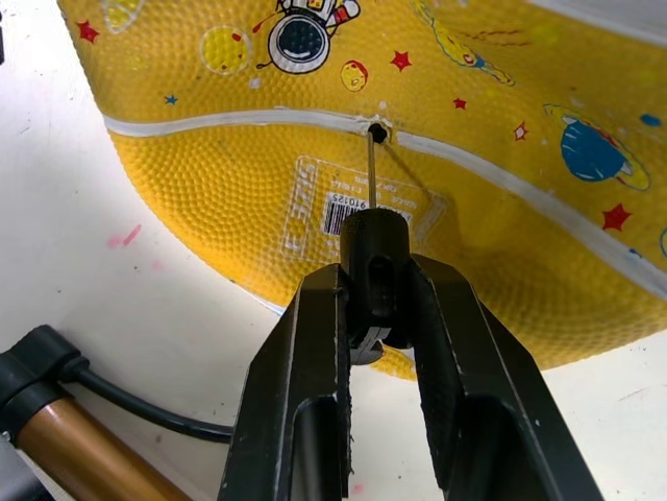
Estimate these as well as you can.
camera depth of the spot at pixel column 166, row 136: 12cm.
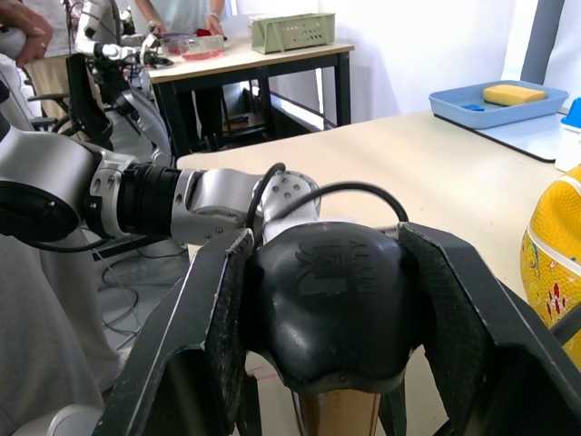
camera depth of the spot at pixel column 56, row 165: 26cm.
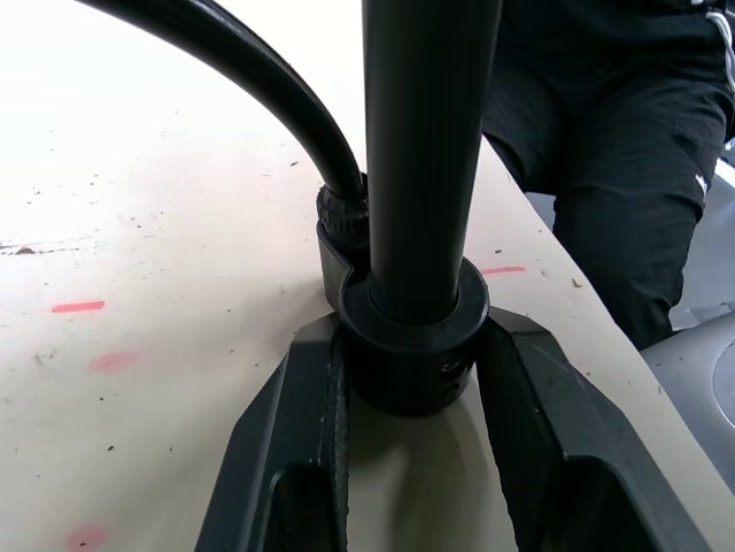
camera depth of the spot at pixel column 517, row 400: 7cm.
